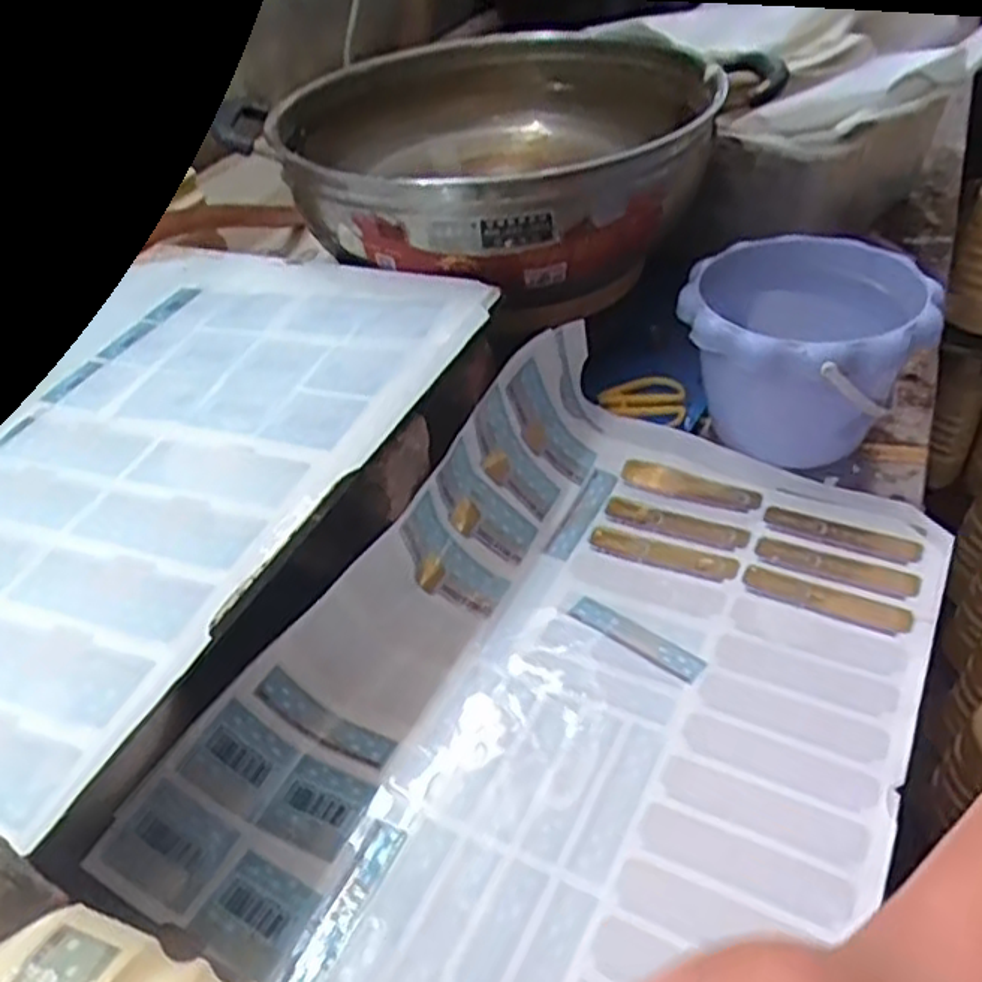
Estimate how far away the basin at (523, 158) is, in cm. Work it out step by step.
Edge pixels: (264, 123), (724, 105)
Actual span ≈ 34.4 cm
Span in the image = √((724 − 264)² + (123 − 105)²) = 460 px
Focal length ≈ 870 px
Distance = focal length × actual span / span in the image = 870 × 34.4 / 460 = 65.1 cm
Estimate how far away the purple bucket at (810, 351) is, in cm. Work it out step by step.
Edge pixels: (676, 314), (943, 314)
Actual span ≈ 18.3 cm
Span in the image = 943 − 676 = 267 px
Distance = focal length × actual span / span in the image = 870 × 18.3 / 267 = 59.6 cm
